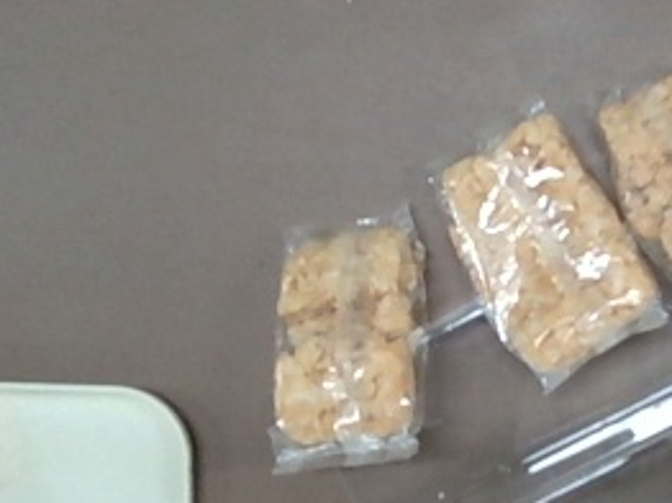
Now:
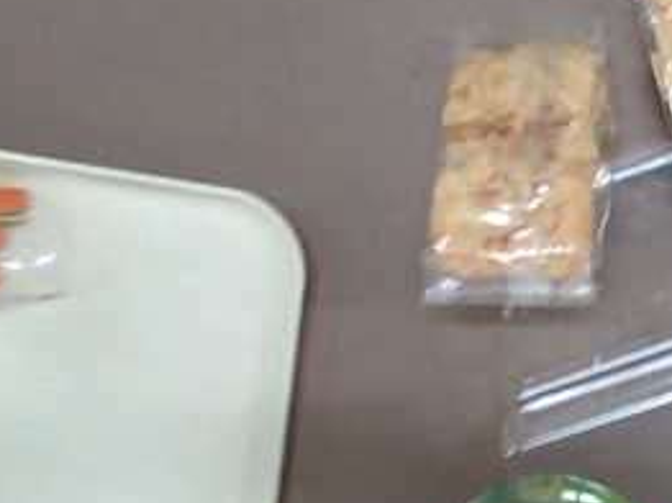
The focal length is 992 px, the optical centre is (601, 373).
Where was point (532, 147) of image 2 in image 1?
[353, 325]
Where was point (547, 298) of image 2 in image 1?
[378, 454]
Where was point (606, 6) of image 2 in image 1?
[412, 185]
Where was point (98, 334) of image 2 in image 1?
out of view
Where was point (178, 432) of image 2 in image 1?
out of view
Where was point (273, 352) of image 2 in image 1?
out of view
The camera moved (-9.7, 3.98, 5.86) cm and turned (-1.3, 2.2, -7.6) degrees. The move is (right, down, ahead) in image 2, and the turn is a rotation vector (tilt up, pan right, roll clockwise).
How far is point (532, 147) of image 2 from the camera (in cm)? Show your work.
Match in image 1: (353, 325)
Lens distortion: small
Corrected for the turn = (353, 325) rotated by (1.3, -2.2, 7.6) degrees = (322, 267)
Parallax in x = 322 - 532 = -210 px
Pixels from centre = 322 - 601 = -279 px
Depth = (focal length × move right - pixels from centre × move ahead) / parallax = (992 × (-9.7) - (-279) × 5.86) / (-210) = (-9622.4 - (-1634.94)) / (-210) = -7987.46 / (-210) = 38.0 cm
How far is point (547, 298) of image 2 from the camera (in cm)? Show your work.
Match in image 1: (378, 454)
Lens distortion: small
Corrected for the turn = (378, 454) rotated by (1.3, -2.2, 7.6) degrees = (331, 399)
Parallax in x = 331 - 547 = -216 px
Pixels from centre = 331 - 601 = -270 px
Depth = (focal length × move right - pixels from centre × move ahead) / parallax = (992 × (-9.7) - (-270) × 5.86) / (-216) = (-9622.4 - (-1582.2)) / (-216) = -8040.2 / (-216) = 37.2 cm
